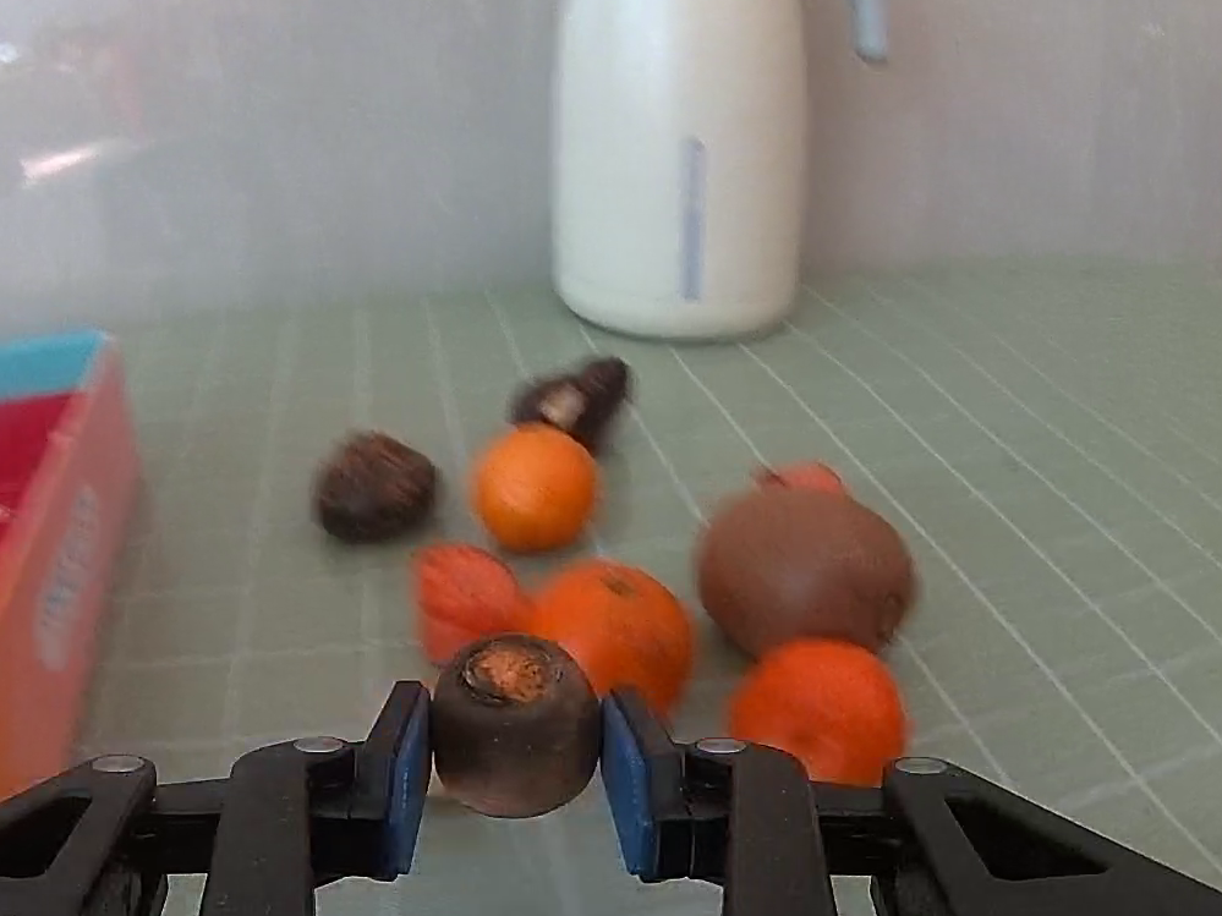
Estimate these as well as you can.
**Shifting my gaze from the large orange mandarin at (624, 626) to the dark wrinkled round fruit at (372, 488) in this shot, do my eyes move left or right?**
Left.

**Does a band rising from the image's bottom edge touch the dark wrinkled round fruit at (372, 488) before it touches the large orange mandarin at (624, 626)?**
No.

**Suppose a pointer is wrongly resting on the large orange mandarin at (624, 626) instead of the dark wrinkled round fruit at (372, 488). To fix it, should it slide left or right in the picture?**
Left.

